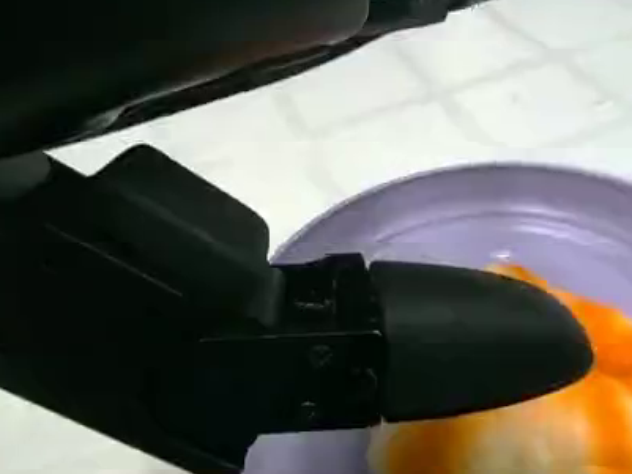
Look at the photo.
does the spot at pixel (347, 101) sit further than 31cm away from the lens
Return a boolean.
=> True
